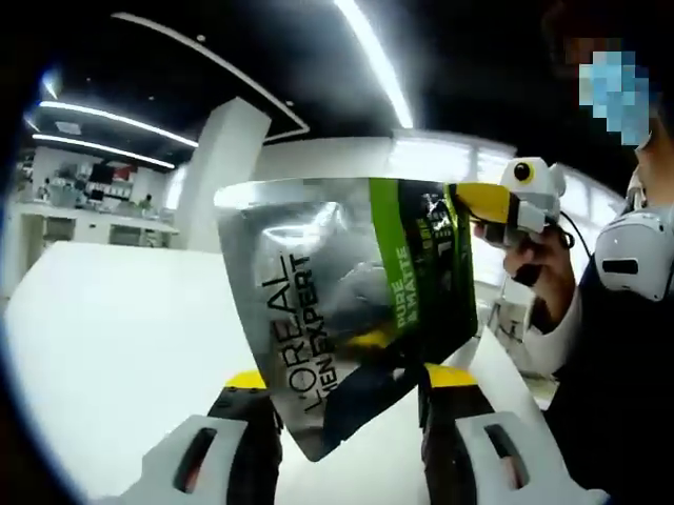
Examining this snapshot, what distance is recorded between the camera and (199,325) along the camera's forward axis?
0.863 ft

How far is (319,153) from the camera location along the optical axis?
3032 millimetres

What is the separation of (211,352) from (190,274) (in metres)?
0.39

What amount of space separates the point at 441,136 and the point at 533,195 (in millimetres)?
2943

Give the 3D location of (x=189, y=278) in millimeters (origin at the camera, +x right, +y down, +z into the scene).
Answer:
(-391, 29, 451)

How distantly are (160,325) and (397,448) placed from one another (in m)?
0.31

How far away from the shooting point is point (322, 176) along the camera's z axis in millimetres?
2986

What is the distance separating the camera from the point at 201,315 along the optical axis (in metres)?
0.30

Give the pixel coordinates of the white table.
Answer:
(116, 337)

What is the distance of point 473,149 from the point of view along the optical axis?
7.307 ft

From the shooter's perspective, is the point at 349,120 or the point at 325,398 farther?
the point at 349,120

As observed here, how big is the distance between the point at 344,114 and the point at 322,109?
0.31 metres

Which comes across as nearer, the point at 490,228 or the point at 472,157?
the point at 490,228

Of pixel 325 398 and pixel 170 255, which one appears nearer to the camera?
pixel 325 398

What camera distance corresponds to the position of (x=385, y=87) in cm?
161.9

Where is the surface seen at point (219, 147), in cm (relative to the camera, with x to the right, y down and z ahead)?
(-152.4, -141.5, 206.9)

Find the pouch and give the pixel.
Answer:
(353, 316)

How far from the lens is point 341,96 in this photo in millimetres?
2181

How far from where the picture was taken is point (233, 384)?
0.08 metres
